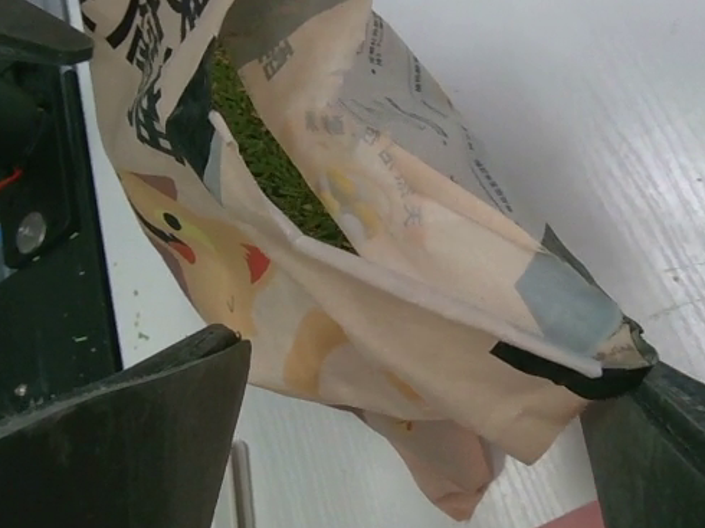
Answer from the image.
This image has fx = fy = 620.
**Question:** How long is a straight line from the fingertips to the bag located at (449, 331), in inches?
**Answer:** That's about 1.1 in.

